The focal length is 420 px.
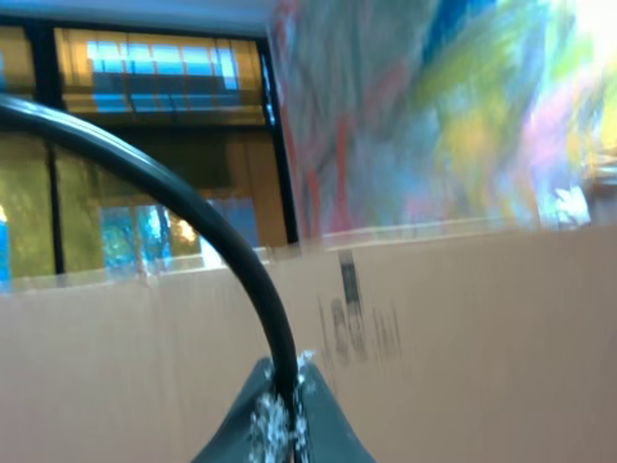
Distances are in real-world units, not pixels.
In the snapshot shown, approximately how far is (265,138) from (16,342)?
81.93 inches

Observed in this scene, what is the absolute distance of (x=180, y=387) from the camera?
41.6cm

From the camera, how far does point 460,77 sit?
1223 mm

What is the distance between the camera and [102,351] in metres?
0.402

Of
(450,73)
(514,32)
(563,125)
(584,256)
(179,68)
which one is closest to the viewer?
(584,256)

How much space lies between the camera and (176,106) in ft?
7.270

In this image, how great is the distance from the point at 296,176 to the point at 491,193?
4.149 ft

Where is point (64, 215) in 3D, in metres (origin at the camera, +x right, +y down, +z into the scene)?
(-1.111, -0.074, 1.859)

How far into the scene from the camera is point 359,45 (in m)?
1.685

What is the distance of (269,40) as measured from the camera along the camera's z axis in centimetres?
248.7

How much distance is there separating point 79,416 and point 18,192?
1.816 meters

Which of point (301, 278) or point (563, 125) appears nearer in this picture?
point (301, 278)

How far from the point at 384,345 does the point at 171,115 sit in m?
2.043

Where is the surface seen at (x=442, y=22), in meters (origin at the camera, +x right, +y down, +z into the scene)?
(0.408, -0.636, 1.278)

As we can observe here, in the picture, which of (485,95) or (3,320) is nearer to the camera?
(3,320)

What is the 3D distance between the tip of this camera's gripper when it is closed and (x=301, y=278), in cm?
37.5

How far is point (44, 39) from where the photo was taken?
202.6cm

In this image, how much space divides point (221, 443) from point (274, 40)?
104.67 inches

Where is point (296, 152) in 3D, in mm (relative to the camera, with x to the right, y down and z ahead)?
(-67, -425, 2247)

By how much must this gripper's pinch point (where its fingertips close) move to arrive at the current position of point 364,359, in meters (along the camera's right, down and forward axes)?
(0.068, 0.113, 0.386)

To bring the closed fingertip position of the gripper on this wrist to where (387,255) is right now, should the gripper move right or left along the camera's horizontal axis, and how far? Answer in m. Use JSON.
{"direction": "right", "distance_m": 0.099}

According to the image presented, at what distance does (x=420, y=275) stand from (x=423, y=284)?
1.2 centimetres

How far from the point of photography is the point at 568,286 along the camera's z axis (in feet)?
1.960

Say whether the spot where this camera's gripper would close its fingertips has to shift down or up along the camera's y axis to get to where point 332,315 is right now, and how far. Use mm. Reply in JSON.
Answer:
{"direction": "down", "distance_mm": 61}

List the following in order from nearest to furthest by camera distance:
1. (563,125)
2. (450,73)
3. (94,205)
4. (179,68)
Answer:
1. (563,125)
2. (450,73)
3. (94,205)
4. (179,68)

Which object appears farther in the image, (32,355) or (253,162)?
(253,162)

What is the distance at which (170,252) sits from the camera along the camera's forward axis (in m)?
1.984
